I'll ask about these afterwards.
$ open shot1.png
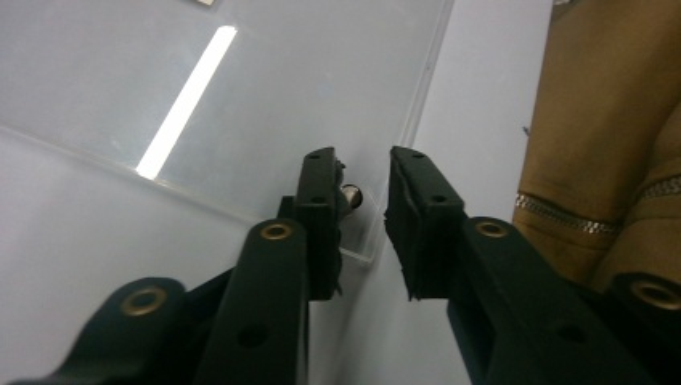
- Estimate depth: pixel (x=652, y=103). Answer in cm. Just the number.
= 16.9
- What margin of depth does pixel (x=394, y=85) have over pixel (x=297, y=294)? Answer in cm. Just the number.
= 8.2
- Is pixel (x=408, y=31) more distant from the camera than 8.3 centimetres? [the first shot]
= yep
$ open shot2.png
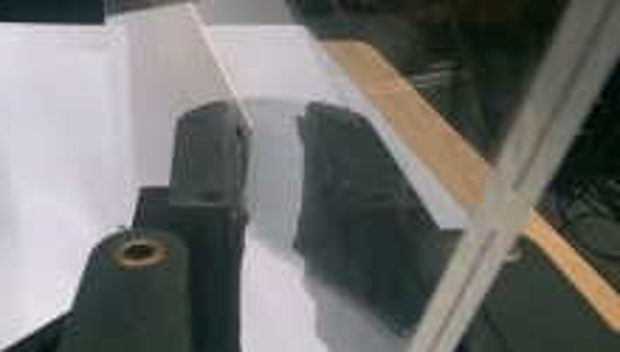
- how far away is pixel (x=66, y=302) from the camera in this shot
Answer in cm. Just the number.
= 37.4
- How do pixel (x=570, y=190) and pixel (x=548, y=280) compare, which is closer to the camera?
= pixel (x=548, y=280)
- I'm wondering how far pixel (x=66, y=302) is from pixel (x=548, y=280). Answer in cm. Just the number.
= 35.6
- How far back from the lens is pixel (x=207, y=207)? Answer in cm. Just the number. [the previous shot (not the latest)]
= 11.0
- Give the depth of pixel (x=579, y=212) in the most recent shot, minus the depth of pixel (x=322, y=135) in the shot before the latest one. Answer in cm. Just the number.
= 172.1
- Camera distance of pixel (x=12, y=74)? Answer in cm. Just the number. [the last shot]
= 51.8
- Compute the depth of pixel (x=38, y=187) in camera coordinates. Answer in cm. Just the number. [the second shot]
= 43.4
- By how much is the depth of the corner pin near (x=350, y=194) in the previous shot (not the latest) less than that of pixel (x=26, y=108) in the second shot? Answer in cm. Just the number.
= 38.0
